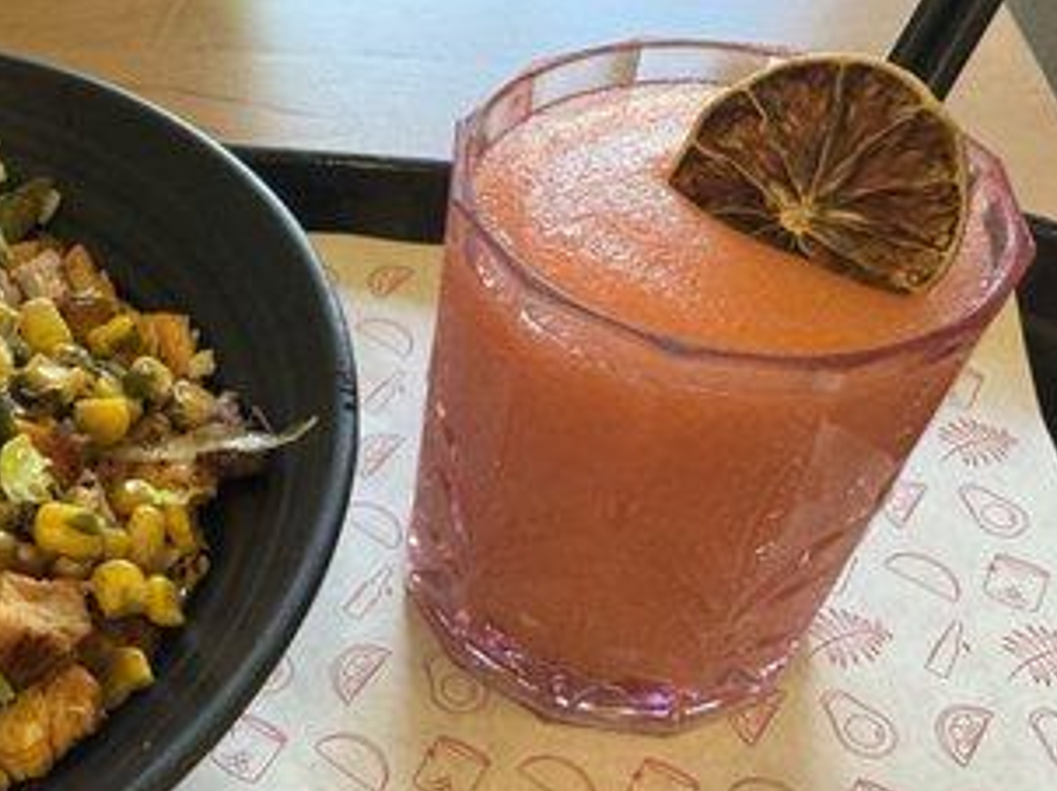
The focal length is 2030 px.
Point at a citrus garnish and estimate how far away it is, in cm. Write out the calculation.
Location: (834, 169)
Endpoints: (698, 124), (967, 211)
Size in the image = √((967 - 698)² + (211 - 124)²) = 283 px
Real size ≈ 4.3 cm
Distance = focal length · real size / size in the image = 2030 · 4.3 / 283 = 30.8 cm
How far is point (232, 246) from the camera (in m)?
0.382
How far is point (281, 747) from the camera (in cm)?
35.7
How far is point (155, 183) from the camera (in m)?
0.399
